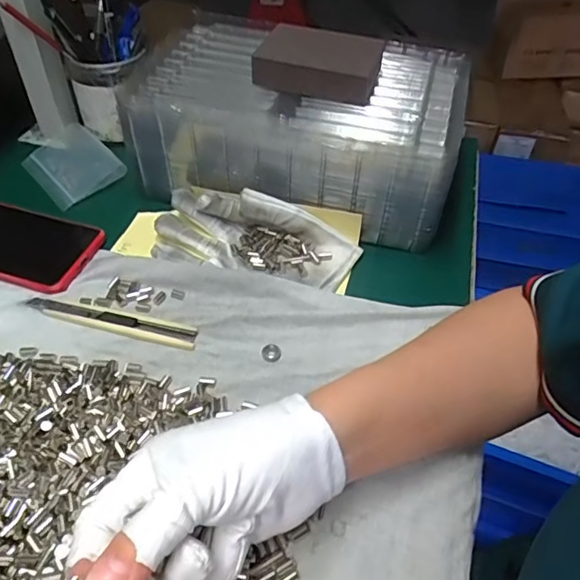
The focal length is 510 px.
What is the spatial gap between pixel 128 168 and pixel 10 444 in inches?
10.89

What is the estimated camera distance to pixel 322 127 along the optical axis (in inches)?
15.53

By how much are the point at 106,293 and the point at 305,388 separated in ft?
0.573

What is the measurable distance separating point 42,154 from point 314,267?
30.6cm

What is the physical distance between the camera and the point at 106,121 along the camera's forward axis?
0.510 metres

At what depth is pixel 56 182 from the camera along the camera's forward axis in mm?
487

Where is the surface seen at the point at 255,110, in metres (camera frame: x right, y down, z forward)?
(-0.027, -0.141, 0.404)

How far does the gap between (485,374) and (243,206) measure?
0.231 metres

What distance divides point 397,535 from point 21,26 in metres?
0.489

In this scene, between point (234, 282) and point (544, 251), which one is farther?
point (544, 251)

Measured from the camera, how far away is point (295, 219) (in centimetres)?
43.6

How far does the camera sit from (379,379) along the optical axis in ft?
0.924

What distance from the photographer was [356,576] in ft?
0.906

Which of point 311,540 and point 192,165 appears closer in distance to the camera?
point 311,540

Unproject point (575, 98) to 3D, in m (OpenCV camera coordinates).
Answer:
(0.804, -0.542, 1.457)

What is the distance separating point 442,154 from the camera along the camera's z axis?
1.239 ft

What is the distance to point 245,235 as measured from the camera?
44.6 centimetres

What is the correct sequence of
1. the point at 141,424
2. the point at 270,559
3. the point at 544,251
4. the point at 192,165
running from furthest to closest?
the point at 544,251 > the point at 192,165 > the point at 141,424 > the point at 270,559

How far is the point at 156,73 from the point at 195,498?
370mm

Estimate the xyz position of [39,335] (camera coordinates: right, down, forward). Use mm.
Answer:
(-184, 34, 376)

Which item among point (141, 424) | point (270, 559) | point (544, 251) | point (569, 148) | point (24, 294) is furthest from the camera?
point (569, 148)

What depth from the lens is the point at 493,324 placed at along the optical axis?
1.032 ft

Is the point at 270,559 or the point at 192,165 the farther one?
the point at 192,165
